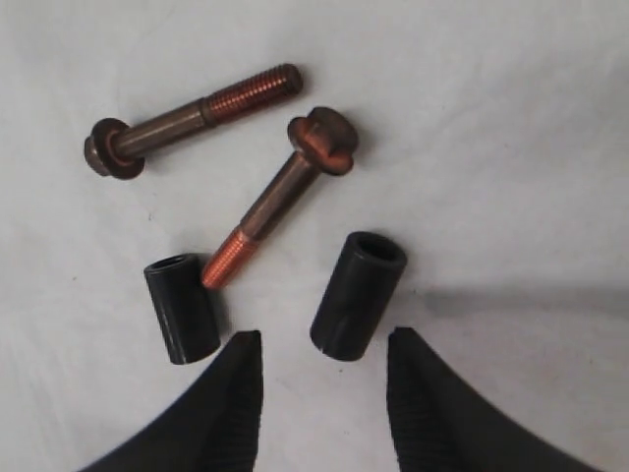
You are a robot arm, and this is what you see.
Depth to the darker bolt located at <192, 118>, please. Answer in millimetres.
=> around 140 mm
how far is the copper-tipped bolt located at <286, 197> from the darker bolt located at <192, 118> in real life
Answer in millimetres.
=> around 37 mm
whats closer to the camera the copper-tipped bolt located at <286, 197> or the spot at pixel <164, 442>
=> the spot at pixel <164, 442>
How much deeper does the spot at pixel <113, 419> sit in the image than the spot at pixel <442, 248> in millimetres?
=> around 73 mm
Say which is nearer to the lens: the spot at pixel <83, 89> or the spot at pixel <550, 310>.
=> the spot at pixel <550, 310>
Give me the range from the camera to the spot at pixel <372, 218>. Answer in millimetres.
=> around 138 mm
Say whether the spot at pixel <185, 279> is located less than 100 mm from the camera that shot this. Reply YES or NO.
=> NO
